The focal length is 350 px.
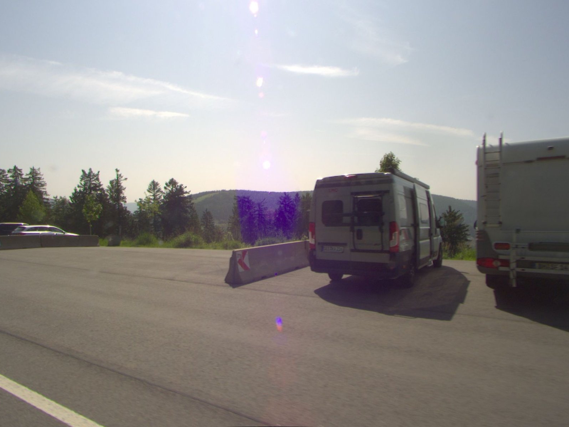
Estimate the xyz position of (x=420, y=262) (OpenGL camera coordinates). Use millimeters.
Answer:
(3121, -1078, -8199)

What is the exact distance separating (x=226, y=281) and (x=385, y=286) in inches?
153

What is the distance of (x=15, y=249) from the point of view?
19.0 meters

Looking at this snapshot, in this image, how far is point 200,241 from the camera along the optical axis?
76.0 ft

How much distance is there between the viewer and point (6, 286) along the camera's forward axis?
807 centimetres

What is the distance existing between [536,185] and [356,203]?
312 cm

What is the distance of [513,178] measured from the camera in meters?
6.53

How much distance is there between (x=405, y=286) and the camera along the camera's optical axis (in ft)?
26.5

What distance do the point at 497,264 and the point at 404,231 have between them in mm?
1706

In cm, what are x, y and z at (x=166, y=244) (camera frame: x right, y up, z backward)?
(-831, -209, -2425)

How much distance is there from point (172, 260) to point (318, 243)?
7795 mm

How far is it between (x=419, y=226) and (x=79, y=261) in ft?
40.2

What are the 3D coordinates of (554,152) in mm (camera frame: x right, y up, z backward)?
(4628, 1004, -6240)

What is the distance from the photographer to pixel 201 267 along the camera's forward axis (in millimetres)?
11578

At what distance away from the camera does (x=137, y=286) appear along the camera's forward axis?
808 centimetres

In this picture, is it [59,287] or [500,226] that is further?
[59,287]

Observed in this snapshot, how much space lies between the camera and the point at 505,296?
727cm

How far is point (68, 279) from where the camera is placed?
897 cm

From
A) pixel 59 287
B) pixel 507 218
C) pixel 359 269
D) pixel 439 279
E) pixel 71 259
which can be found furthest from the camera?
pixel 71 259

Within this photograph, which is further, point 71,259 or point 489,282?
point 71,259

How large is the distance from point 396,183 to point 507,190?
1.90 m

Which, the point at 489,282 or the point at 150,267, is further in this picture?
the point at 150,267

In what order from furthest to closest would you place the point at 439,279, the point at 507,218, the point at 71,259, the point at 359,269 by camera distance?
the point at 71,259 → the point at 439,279 → the point at 359,269 → the point at 507,218
